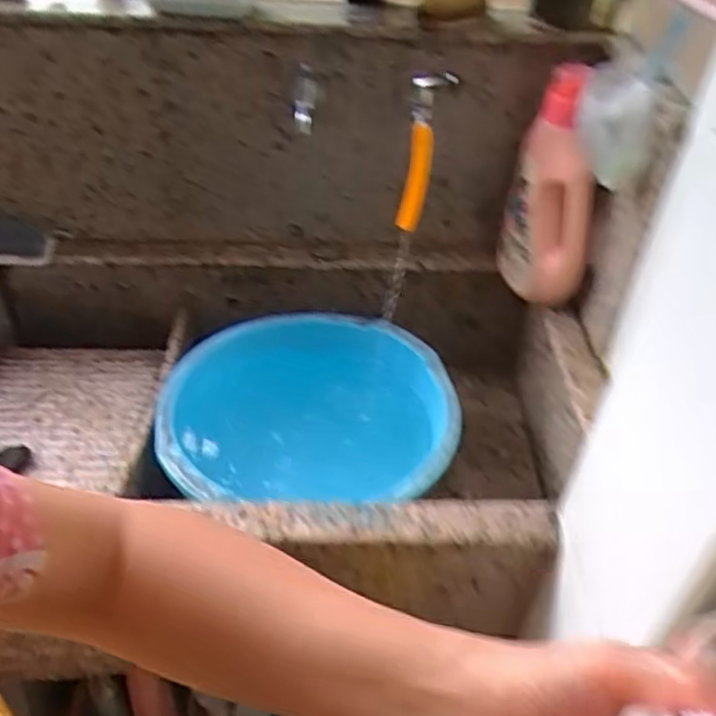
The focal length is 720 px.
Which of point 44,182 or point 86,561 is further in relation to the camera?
point 44,182

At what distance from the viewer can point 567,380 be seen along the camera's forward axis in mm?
891

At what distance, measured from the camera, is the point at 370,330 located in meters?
1.02

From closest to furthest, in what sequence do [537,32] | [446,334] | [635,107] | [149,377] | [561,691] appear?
[561,691], [635,107], [537,32], [149,377], [446,334]

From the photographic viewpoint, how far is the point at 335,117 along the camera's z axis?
3.102 ft

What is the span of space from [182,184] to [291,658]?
83.4cm

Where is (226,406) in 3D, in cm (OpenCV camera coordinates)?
(-17.1, 6.3, 93.1)

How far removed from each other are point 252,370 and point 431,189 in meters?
0.37

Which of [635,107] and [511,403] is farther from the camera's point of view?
[511,403]

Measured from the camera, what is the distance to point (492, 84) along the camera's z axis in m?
0.89

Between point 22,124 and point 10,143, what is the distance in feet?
0.12

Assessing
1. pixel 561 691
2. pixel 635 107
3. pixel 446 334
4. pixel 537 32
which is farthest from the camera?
pixel 446 334

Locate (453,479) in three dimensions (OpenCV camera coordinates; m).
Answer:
(0.140, 0.179, 1.053)

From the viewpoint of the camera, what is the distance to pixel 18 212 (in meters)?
1.04

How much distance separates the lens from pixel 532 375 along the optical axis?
106.2cm

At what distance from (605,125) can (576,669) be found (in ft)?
2.04

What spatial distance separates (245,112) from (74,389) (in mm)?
443

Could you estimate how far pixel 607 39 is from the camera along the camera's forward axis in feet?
2.72

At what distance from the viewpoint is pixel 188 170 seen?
102.1cm

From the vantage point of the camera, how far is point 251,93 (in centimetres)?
93.3

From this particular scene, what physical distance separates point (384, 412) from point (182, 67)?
515mm

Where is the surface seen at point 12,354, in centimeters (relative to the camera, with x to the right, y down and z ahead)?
(-51.8, -0.5, 107.4)

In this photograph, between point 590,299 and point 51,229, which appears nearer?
point 590,299
